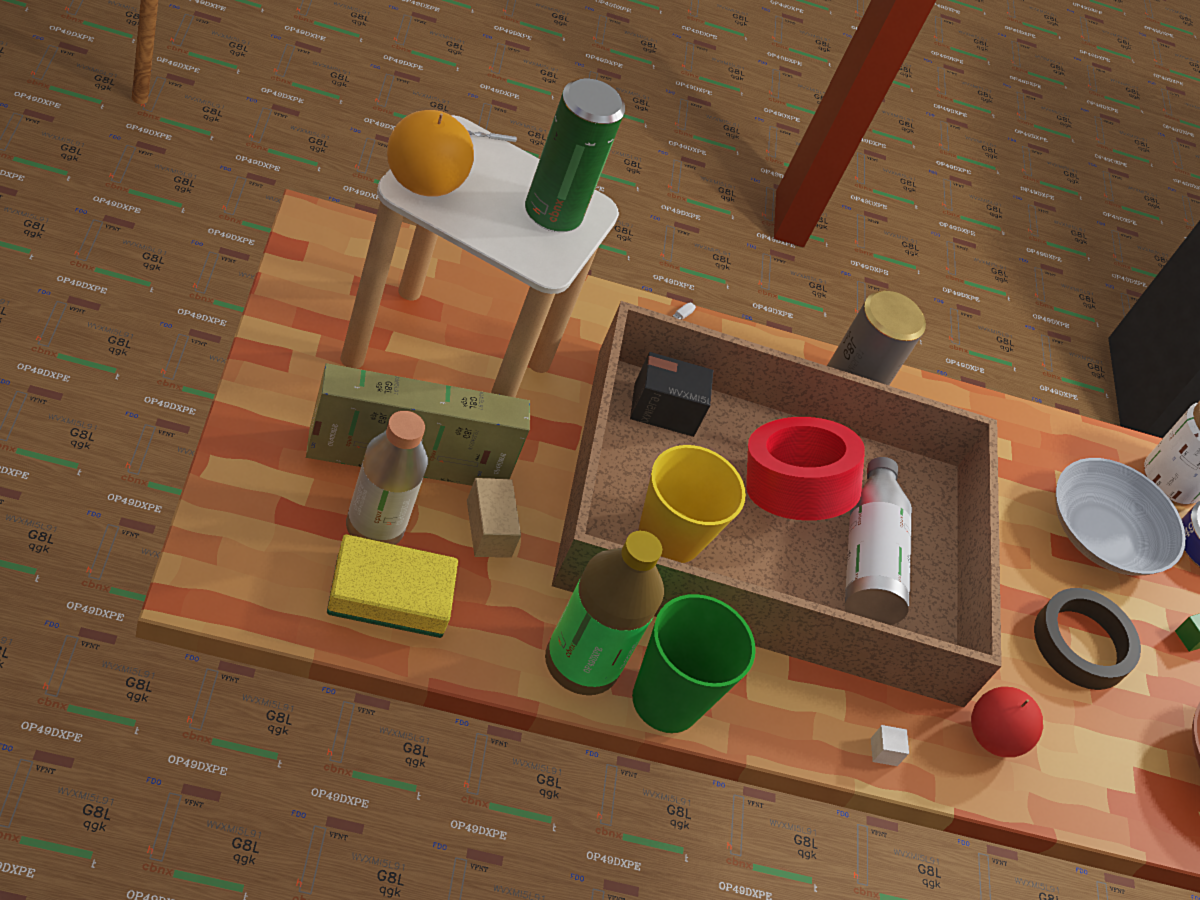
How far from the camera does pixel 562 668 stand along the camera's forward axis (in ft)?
4.638

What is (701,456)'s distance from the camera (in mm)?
1531

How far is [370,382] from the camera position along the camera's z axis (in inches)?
57.14

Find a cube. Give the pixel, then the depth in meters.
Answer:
(889, 745), 1.458 meters

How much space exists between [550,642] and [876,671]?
0.308 meters

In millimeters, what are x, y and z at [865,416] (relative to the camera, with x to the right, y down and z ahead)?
(269, -34, 1690)

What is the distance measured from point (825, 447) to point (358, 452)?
0.455 m

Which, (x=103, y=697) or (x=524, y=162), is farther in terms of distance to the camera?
(x=103, y=697)

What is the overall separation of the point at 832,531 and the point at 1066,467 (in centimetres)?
28.1

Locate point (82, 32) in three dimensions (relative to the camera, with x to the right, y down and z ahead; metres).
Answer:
(-0.923, -0.745, 2.971)

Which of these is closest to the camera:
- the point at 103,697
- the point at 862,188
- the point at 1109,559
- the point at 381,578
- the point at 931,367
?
the point at 381,578

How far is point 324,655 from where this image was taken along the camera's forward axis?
4.529ft

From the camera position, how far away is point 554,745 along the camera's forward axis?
2.353 m

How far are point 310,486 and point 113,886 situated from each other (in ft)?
2.748

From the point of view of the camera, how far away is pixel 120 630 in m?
2.271

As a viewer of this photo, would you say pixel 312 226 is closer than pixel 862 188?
Yes

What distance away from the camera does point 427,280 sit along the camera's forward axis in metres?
1.677

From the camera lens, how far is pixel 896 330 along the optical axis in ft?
5.402
